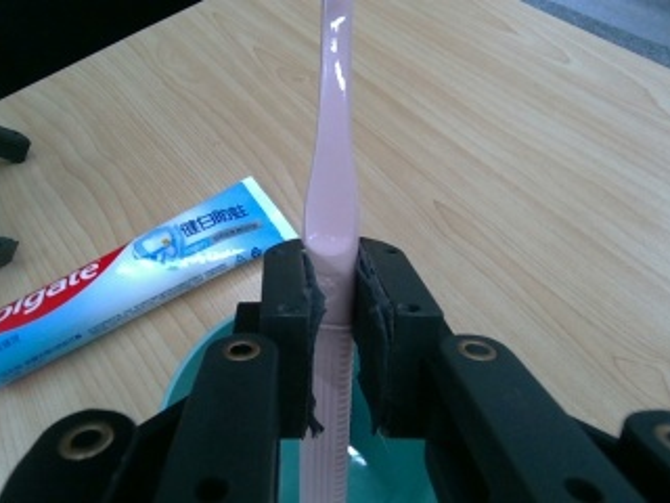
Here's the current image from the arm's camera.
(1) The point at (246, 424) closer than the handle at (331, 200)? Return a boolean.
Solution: true
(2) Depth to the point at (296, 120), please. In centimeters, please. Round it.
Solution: Close to 34 centimeters.
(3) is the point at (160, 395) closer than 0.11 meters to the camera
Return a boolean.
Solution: false
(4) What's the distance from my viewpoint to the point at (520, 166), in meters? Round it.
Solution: 0.31 meters or so.
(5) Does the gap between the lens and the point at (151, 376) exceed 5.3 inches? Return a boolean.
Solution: true
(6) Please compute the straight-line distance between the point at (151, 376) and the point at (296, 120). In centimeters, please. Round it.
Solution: Somewhere around 20 centimeters.
